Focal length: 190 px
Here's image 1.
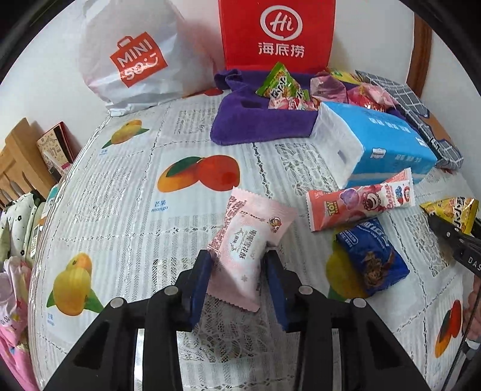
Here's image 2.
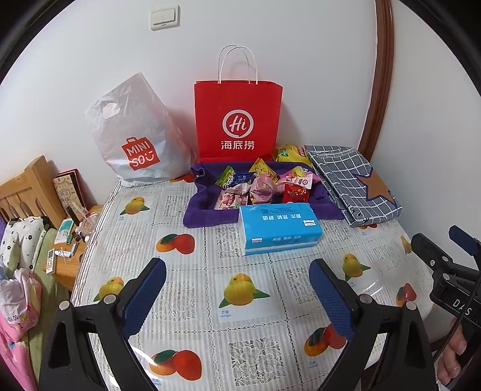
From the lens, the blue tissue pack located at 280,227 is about thirty-three centimetres away.
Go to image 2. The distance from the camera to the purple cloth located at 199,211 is thirty-eight centimetres.
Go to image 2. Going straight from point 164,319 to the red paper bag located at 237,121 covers forty-eight centimetres.
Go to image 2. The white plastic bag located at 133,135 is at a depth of thirty-eight centimetres.
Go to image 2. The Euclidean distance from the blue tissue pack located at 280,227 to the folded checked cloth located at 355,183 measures thirty-seven centimetres.
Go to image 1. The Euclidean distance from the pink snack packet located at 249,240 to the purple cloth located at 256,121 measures fourteen centimetres.
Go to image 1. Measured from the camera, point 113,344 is four centimetres away.
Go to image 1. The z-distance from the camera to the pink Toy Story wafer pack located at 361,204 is thirteen centimetres.
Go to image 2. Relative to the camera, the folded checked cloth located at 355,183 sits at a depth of fifty-one centimetres.
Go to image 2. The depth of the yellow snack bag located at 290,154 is fifty-eight centimetres.
